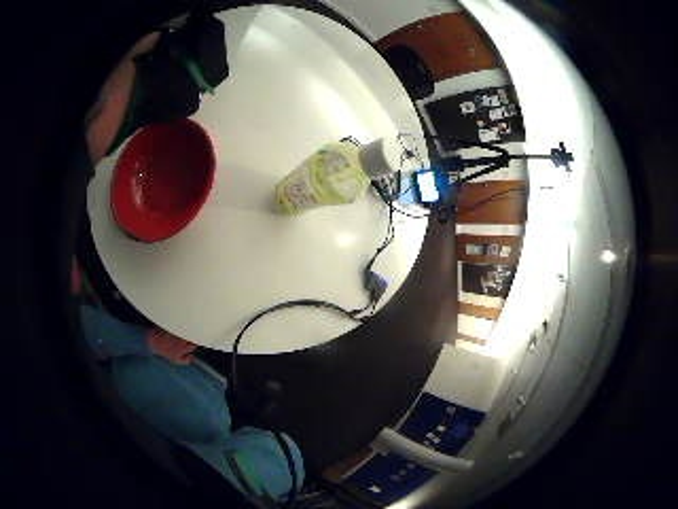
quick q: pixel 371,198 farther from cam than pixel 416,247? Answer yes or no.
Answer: no
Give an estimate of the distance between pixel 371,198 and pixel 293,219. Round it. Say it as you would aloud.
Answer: twenty-three centimetres
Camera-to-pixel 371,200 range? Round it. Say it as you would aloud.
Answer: forty-two centimetres
